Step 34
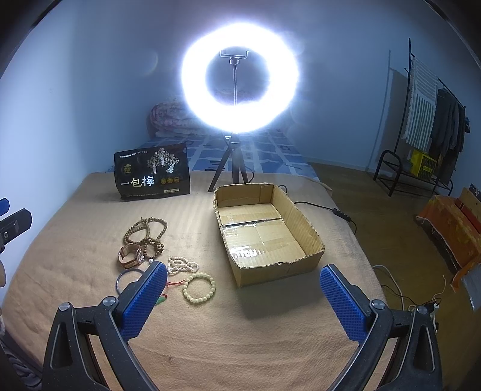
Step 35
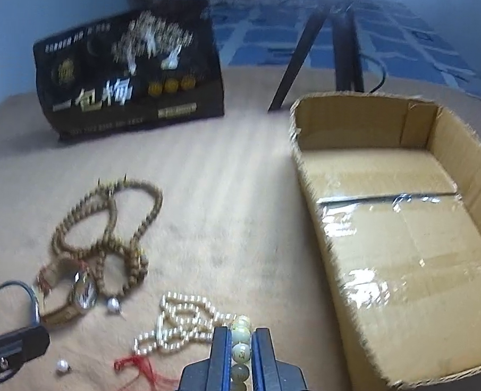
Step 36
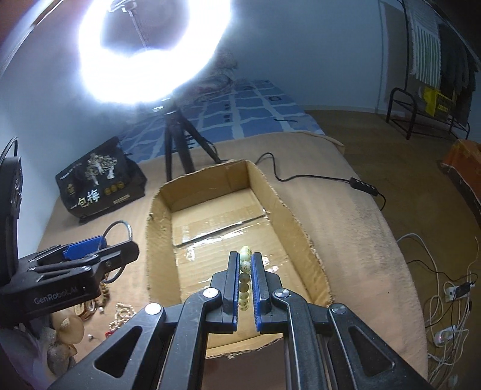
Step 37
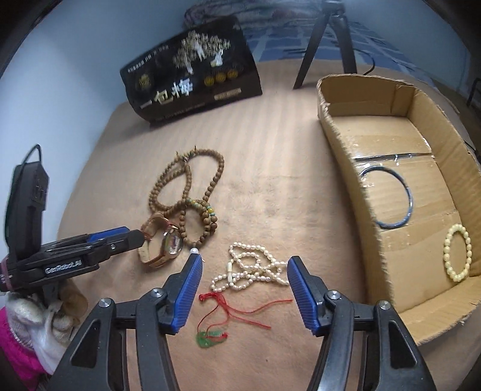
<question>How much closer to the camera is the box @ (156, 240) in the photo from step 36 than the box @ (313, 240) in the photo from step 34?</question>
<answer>11.3 cm</answer>
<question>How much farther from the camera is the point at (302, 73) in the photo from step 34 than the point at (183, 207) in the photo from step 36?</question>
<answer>96.7 cm</answer>
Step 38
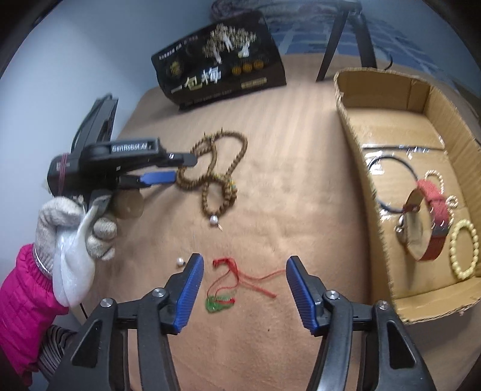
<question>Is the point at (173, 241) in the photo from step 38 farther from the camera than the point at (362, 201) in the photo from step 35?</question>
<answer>No</answer>
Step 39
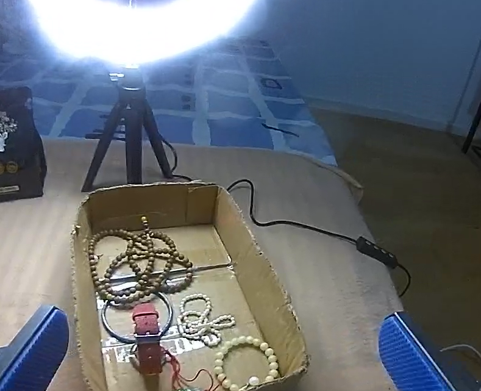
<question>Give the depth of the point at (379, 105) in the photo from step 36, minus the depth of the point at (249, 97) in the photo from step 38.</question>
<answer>99.4 cm</answer>
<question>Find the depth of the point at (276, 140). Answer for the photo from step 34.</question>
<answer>120.1 cm</answer>
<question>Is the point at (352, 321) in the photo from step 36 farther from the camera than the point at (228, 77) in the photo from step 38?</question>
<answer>No</answer>
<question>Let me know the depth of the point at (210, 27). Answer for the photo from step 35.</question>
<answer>34.3 cm</answer>
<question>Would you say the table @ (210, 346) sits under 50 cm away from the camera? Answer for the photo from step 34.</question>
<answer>Yes</answer>
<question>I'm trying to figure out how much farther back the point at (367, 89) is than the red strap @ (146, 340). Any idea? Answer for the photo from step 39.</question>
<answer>152.0 cm</answer>
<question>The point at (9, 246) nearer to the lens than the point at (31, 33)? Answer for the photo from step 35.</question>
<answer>Yes</answer>
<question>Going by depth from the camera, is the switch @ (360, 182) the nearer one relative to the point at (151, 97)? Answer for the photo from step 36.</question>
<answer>No</answer>
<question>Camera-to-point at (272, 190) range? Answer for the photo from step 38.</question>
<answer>19.6 cm</answer>
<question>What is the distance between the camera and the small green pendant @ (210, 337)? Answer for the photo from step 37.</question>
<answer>14.3 cm</answer>
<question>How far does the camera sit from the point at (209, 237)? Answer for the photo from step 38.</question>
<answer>20.2 cm</answer>
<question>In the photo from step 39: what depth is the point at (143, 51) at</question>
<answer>37.1 cm</answer>
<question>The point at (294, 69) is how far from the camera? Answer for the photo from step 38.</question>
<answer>28.5 cm</answer>
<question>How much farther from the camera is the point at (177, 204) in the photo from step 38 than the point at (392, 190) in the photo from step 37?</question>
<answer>9.8 cm</answer>
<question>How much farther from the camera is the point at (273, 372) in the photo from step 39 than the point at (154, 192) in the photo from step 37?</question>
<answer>7.3 cm</answer>
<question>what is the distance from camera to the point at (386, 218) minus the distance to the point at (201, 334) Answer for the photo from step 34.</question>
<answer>86.1 cm</answer>
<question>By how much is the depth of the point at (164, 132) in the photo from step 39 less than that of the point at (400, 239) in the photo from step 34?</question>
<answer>20.2 cm</answer>
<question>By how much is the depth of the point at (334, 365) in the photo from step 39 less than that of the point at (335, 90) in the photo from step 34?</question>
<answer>101.1 cm</answer>
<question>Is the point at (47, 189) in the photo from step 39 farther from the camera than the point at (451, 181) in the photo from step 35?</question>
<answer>Yes</answer>
